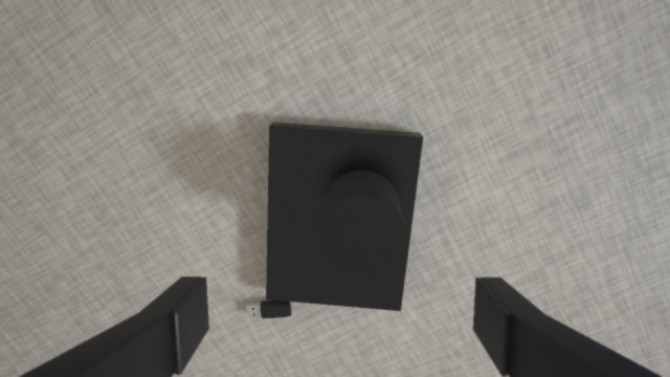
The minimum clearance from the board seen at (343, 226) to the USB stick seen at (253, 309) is 0.3 in.
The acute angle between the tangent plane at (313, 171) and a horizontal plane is 0°.
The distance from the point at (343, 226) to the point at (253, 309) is 5.8 in.
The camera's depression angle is 72°.
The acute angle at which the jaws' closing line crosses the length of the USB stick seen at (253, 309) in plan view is 5°.
